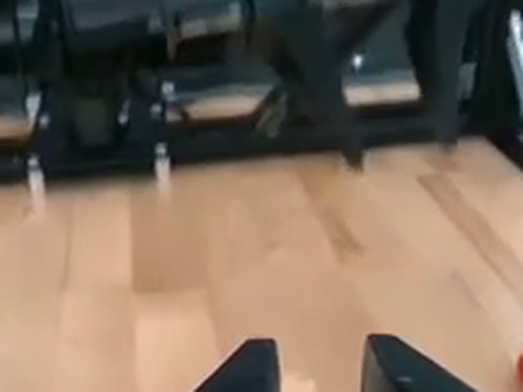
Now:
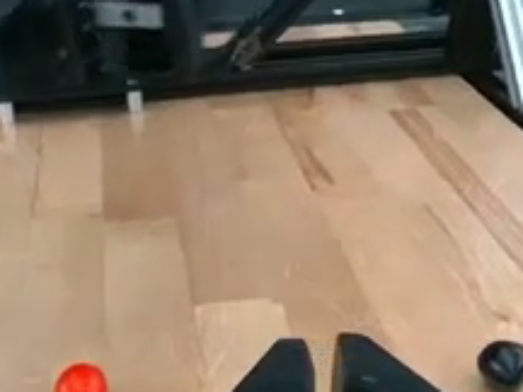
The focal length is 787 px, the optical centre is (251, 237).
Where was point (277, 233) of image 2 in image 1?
[306, 306]
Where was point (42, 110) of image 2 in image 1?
[71, 178]
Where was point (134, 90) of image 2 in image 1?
[162, 158]
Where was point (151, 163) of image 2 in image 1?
[180, 233]
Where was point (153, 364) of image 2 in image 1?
out of view
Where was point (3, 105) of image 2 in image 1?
[34, 173]
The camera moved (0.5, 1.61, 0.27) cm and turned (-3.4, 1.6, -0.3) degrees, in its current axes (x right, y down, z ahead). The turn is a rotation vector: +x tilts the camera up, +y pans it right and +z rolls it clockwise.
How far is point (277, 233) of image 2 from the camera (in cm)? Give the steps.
Same point in image 1: (306, 306)
Lens distortion: small
Corrected for the turn = (306, 306) rotated by (3.4, -1.6, 0.3) degrees = (284, 259)
Shift in y = 259 - 233 = 26 px
Pixels from centre = 259 - 237 = 22 px
Depth = (focal length * move down - pixels from centre * move ahead) / shift = (787 * 1.61 - 22 * 0.27) / 26 = (1267.07 - 5.94) / 26 = 1261.13 / 26 = 48.5 cm
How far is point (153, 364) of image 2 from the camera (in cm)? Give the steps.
Same point in image 1: out of view, so can't triangulate
Depth by eye: about 38.7 cm
